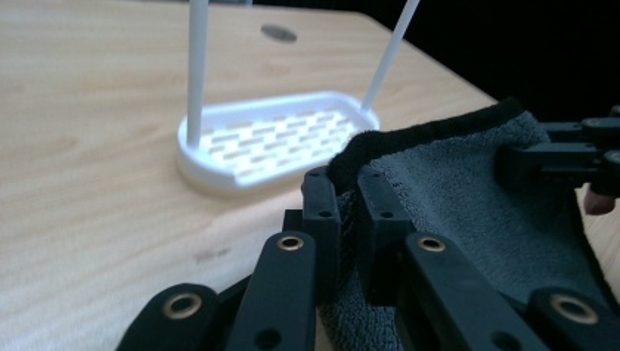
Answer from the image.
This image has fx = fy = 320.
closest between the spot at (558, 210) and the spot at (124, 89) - the spot at (558, 210)
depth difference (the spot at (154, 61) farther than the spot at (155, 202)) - 4.2 in
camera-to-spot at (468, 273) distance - 2.3 in
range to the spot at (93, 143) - 8.1 in
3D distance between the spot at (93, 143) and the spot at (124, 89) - 2.7 in
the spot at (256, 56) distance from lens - 14.1 in
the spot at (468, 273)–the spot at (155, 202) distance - 6.9 in
